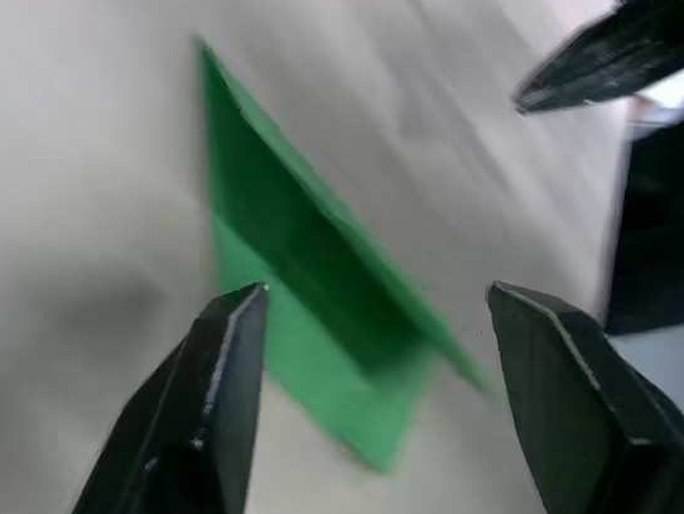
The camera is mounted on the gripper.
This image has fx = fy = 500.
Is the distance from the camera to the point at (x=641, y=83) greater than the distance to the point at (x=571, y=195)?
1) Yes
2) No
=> 2
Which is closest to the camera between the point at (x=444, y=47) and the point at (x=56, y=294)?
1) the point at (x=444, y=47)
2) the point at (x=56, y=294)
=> 2
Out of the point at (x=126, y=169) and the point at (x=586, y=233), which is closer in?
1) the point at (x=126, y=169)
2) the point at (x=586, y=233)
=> 1
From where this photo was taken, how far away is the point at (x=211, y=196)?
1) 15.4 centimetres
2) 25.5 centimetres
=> 1
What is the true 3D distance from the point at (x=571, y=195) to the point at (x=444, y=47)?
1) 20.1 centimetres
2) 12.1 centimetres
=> 2
